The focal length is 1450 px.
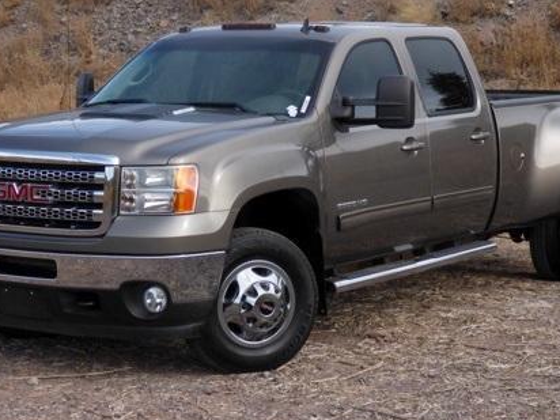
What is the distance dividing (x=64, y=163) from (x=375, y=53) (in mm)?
2236

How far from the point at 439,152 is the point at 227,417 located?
2.69 m

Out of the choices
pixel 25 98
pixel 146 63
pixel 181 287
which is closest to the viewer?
pixel 181 287

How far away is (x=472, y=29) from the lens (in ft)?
84.7

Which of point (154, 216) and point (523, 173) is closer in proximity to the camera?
point (154, 216)

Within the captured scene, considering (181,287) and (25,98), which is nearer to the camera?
(181,287)

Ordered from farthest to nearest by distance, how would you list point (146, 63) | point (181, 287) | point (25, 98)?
point (25, 98) > point (146, 63) > point (181, 287)

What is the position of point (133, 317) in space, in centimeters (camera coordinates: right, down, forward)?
(-70, 51, 692)

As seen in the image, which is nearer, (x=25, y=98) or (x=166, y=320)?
(x=166, y=320)

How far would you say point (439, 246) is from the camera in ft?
29.1

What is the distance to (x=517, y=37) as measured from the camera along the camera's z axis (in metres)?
24.6

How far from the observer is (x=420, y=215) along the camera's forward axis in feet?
27.5

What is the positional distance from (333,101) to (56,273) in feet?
6.19

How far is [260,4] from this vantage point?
1162 inches

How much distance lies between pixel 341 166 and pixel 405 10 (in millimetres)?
19563

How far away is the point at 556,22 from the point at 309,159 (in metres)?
18.7

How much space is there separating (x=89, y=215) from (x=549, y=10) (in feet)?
65.9

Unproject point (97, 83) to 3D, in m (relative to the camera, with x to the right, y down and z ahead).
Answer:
(-3.21, -2.22, 25.40)

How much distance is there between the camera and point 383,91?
25.2 feet

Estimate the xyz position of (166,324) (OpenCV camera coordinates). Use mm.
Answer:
(-543, 547, 6934)

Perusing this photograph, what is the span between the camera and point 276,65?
8.13 meters

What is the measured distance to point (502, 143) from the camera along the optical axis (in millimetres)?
9117

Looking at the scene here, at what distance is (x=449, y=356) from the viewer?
7697 millimetres
